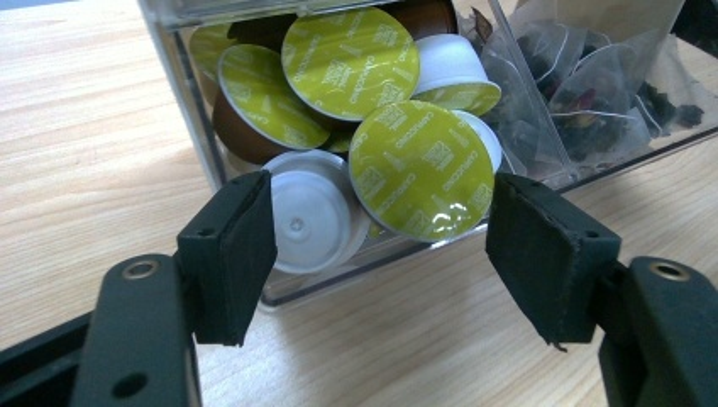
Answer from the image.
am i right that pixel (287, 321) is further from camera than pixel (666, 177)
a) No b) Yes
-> a
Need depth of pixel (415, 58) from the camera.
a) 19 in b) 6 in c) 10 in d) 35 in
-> b
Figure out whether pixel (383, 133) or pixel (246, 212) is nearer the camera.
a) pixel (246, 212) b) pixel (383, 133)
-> a
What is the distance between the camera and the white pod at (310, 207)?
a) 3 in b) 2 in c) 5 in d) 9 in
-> c
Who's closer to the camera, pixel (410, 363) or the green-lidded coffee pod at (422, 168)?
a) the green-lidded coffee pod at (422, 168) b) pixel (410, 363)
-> a
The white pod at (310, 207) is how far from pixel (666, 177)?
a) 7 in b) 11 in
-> b
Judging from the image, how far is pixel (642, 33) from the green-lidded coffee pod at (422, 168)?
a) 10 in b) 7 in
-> b
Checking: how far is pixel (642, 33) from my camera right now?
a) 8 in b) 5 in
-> a
